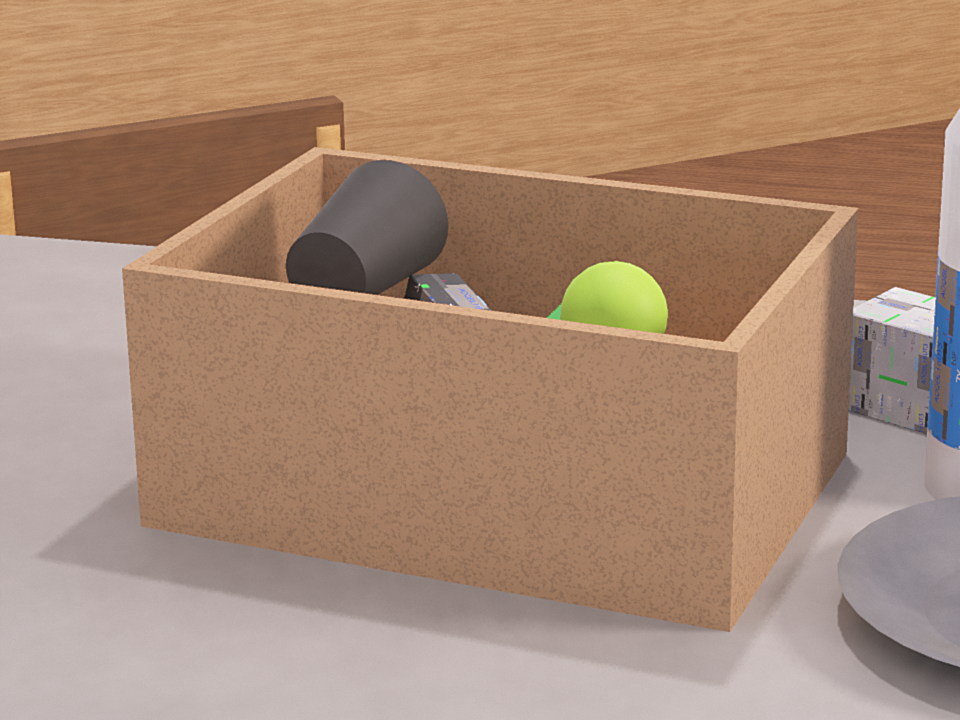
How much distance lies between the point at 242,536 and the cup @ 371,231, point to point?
~0.7 ft
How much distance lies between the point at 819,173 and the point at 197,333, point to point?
~12.9 ft
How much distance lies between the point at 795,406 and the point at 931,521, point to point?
~0.4 ft
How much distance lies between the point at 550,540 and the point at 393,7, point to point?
~11.9 ft
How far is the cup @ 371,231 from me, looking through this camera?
~4.9 ft
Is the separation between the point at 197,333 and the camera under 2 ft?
no
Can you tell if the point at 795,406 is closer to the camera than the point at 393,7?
yes
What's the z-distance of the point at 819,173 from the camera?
~17.2 ft
